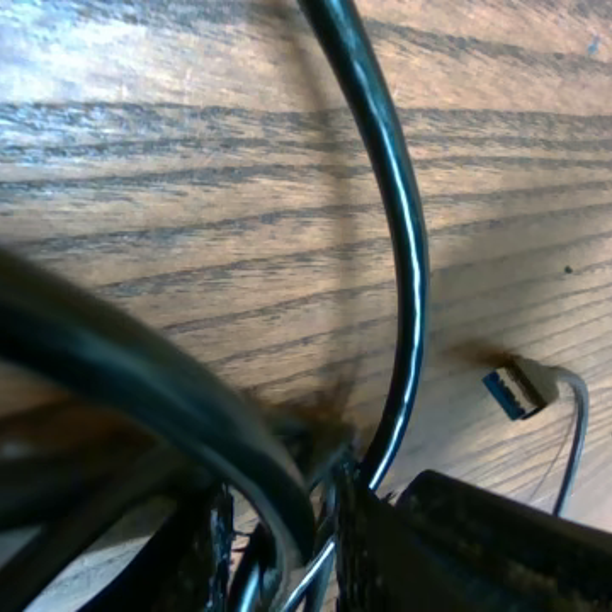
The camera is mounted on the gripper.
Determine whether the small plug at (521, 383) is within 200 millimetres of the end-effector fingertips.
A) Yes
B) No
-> A)
